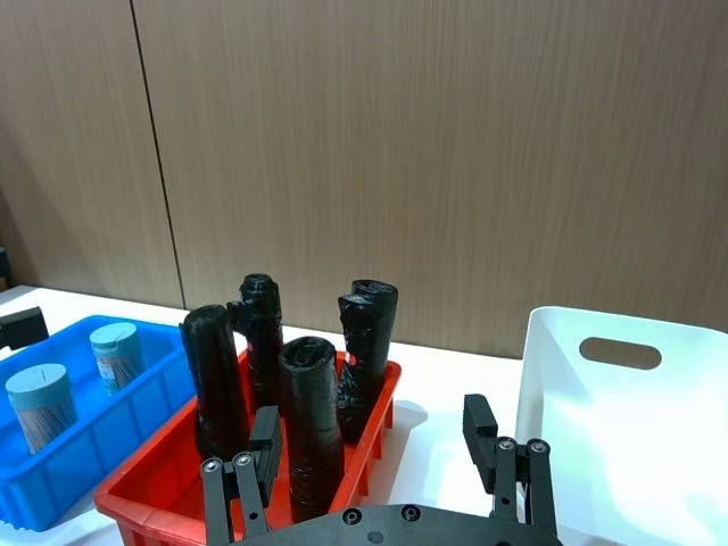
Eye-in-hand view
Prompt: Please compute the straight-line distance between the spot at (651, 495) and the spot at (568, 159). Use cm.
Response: Best guess: 34.9 cm.

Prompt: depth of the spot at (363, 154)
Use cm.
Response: Roughly 57.9 cm.

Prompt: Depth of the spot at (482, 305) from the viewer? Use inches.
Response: Close to 23.7 in.

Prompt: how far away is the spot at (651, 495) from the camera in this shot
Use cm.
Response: Maybe 40.2 cm.

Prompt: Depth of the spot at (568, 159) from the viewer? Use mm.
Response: Looks like 509 mm.

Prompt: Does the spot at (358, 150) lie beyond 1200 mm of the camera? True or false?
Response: False

